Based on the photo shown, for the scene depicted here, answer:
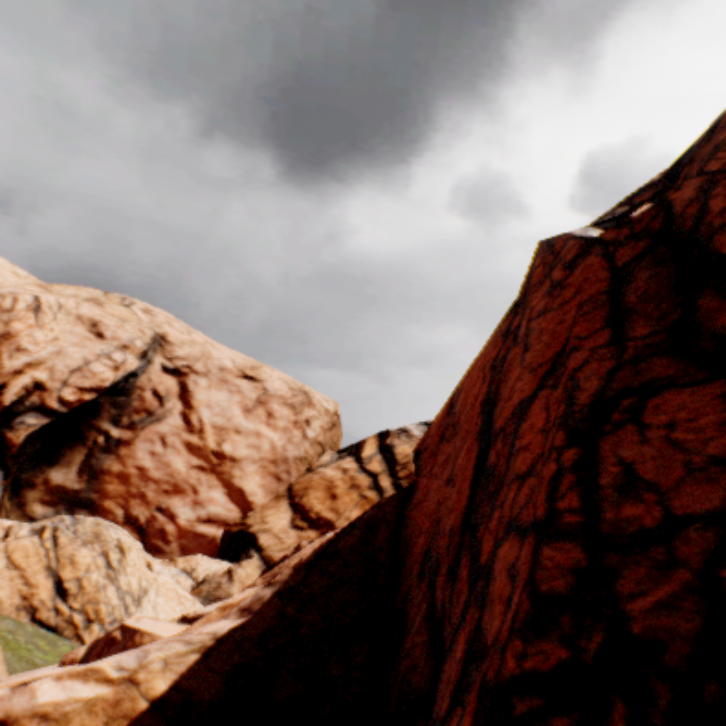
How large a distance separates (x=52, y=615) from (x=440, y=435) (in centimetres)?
1977

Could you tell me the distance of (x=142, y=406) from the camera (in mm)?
39409

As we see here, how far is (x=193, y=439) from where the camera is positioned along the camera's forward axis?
39.8 meters

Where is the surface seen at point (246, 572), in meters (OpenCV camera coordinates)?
(-6.87, 12.44, 33.42)

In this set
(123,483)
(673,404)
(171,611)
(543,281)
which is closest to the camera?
(673,404)

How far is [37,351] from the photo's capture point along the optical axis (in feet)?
116

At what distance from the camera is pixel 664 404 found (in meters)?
6.25

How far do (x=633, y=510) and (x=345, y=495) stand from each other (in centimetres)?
3404

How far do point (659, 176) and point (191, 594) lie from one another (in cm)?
2806

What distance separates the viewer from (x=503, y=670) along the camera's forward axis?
17.4ft

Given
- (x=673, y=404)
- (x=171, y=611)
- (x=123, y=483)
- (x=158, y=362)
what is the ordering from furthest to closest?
(x=158, y=362) → (x=123, y=483) → (x=171, y=611) → (x=673, y=404)

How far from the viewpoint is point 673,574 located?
494 centimetres

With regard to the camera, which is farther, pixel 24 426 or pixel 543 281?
pixel 24 426

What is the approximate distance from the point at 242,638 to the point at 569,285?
350 inches

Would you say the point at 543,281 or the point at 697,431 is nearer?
the point at 697,431

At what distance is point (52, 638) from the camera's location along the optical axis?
73.3 ft

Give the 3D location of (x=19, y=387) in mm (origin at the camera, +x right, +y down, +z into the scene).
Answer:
(-20621, 1600, 34130)

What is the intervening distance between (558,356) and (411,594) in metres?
5.51

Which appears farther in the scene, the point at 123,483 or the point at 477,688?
the point at 123,483

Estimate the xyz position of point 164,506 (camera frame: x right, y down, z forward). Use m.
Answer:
(-13.15, 9.61, 37.53)

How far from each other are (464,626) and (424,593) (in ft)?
10.5

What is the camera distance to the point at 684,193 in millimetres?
8088

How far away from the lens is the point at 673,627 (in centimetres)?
466
